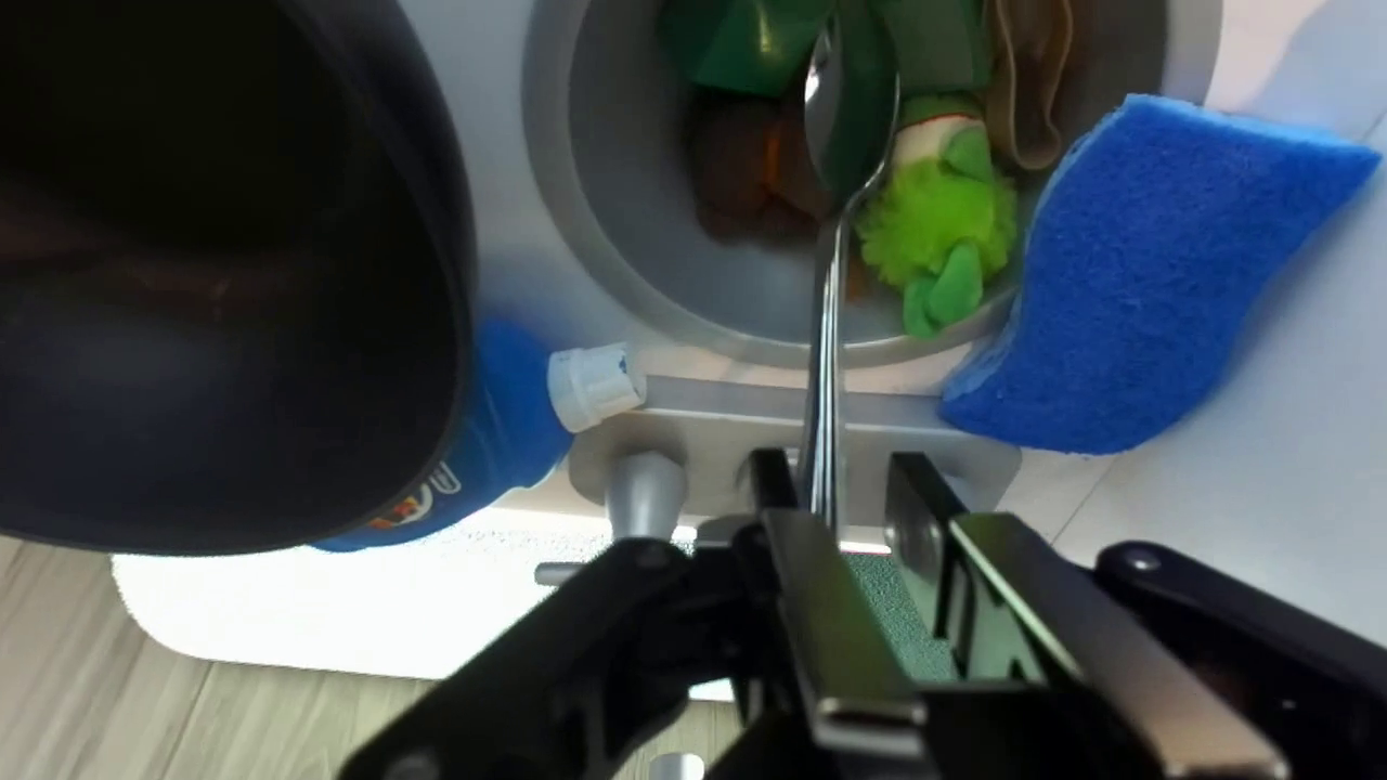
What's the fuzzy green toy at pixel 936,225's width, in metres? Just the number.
0.040
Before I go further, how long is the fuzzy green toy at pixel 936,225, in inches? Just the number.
2.3
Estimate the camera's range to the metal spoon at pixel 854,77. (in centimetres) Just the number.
22.3
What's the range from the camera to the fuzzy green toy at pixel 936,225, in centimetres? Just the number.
23.0
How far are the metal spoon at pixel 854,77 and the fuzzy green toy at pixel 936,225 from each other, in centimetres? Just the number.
4.8
